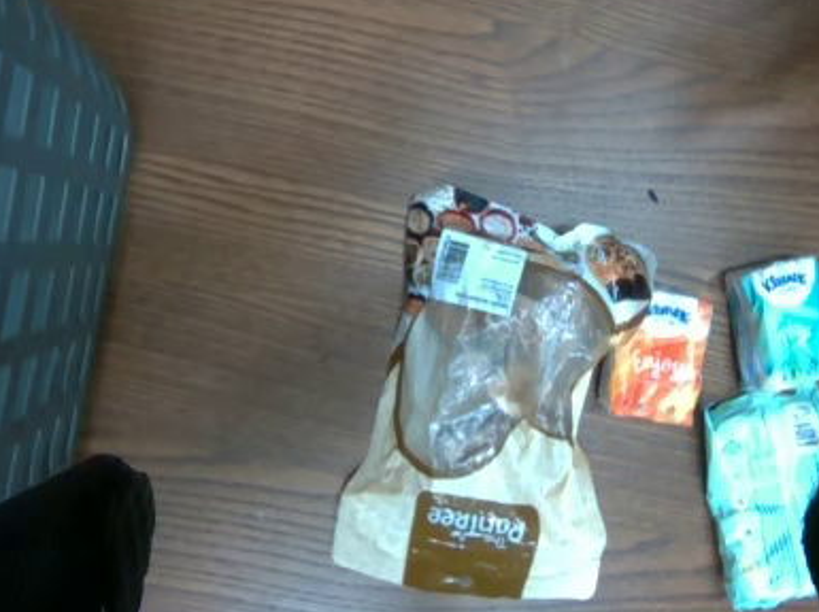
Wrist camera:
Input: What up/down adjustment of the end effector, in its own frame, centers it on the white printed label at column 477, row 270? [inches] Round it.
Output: 4 in down.
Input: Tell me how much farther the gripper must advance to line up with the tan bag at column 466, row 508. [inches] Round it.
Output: Approx. 8 in.
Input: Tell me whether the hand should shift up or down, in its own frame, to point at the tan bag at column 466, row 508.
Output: Down.
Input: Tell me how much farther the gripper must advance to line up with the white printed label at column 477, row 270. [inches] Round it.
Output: Approx. 10 in.
